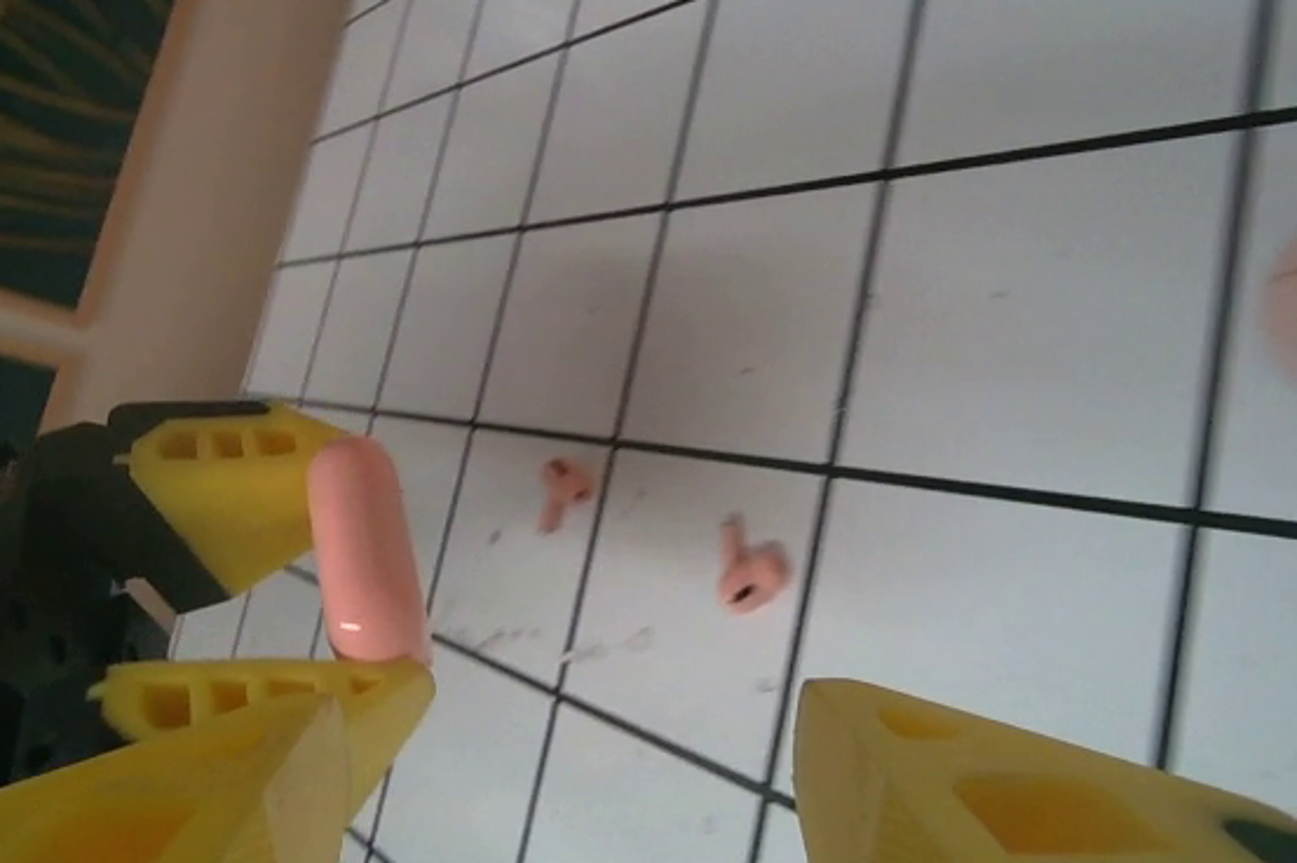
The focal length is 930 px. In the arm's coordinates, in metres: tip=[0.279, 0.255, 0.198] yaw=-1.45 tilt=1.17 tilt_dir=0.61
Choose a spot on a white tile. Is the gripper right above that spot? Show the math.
White tile: pixel (1044, 287)
Going straight down, the gripper lands at: (1192, 804)
Error right in the picture ≈ 0.005 m, ignoring height (the point only appears left of the landing spot because of the viewpoint)
Error up in the picture ≈ 0.131 m
Picture right, in the arm's axes = (cos(yaw), sin(yaw)) = (cos(-1.45), sin(-1.45)) = (0.121, -0.993)
Picture up, in the arm's axes = (-sin(yaw), cos(yaw)) = (0.993, 0.121)
Move = error right · picture right + error up · picture up = 0.005 · (0.121, -0.993) + 0.131 · (0.993, 0.121) = (0.131, 0.011) m
Target = tip + move = (0.279, 0.255) + (0.131, 0.011) = (0.410, 0.266) m
Distance to move = √(0.131² + 0.011²) = 0.131 m
Lined up (within 0.02 m)? 0.131 ≥ 0.02, so no
